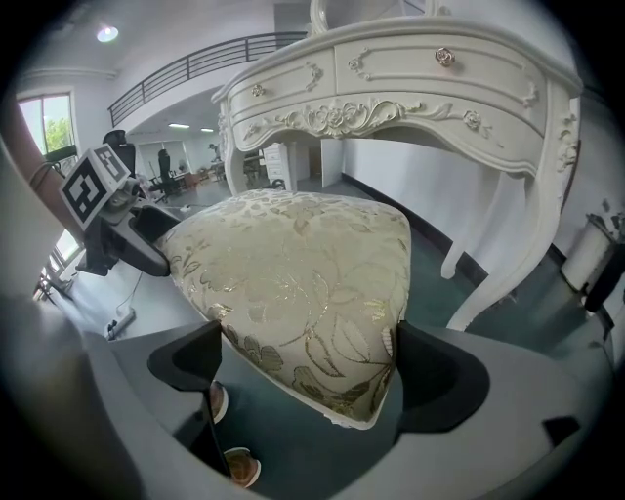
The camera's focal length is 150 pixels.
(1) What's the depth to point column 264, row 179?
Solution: Point column 264, row 179 sits about 100.4 in away.
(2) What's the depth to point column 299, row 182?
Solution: Point column 299, row 182 sits about 88.2 in away.
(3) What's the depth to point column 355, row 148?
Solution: Point column 355, row 148 sits about 62.6 in away.
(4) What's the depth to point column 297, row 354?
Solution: Point column 297, row 354 sits about 2.8 in away.
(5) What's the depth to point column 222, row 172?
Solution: Point column 222, row 172 sits about 139.0 in away.
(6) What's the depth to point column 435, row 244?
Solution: Point column 435, row 244 sits about 31.0 in away.
